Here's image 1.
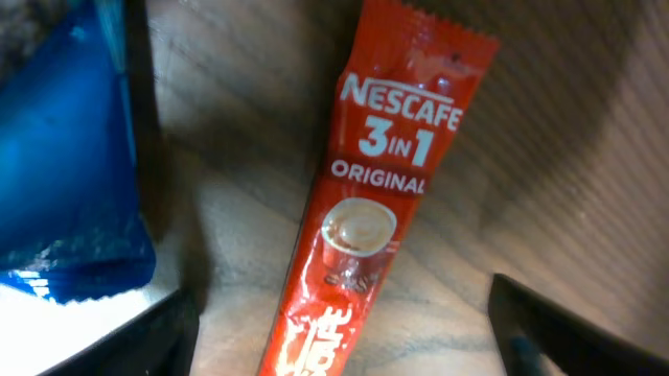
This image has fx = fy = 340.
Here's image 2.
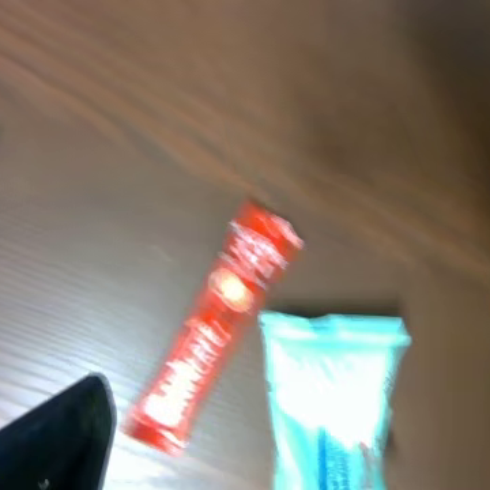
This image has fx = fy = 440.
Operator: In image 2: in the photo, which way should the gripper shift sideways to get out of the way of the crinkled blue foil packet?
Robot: left
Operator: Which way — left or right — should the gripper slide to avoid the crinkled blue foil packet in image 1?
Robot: right
